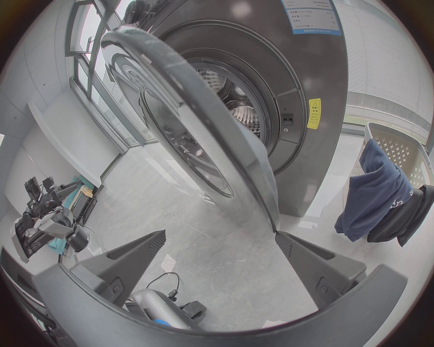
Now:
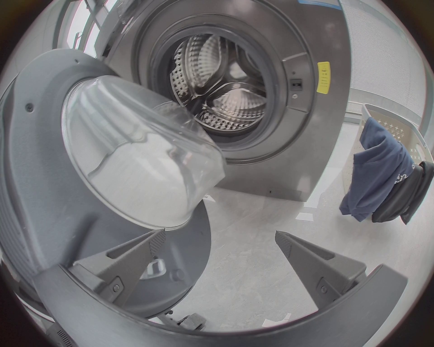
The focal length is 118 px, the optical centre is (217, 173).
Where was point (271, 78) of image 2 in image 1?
[263, 113]
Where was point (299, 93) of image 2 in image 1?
[290, 127]
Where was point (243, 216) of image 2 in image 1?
[241, 226]
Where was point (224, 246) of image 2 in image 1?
[221, 253]
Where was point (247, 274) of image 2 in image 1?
[240, 281]
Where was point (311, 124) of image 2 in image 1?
[301, 154]
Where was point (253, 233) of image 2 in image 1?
[250, 243]
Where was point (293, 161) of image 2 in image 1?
[286, 183]
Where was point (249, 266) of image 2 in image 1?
[243, 274]
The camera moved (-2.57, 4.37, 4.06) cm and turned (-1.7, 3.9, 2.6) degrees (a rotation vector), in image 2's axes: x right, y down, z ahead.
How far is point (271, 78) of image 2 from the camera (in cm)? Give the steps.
Same point in image 1: (263, 113)
Lens distortion: too large to triangulate
Depth by eye ≈ 15.5 cm
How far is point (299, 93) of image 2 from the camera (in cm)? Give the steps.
Same point in image 1: (290, 127)
Lens distortion: too large to triangulate
Depth by eye ≈ 15.5 cm
